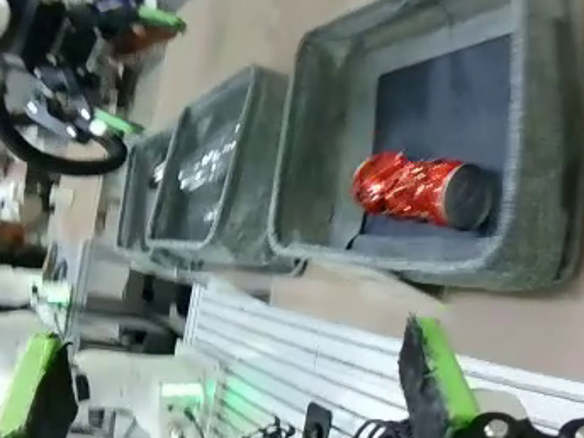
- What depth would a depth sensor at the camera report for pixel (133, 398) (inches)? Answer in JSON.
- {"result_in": 43.0}
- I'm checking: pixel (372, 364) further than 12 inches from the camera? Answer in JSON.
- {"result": true}
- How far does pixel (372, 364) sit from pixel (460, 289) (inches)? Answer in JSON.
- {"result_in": 12.2}
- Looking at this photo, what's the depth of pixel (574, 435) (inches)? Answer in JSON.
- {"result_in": 3.8}
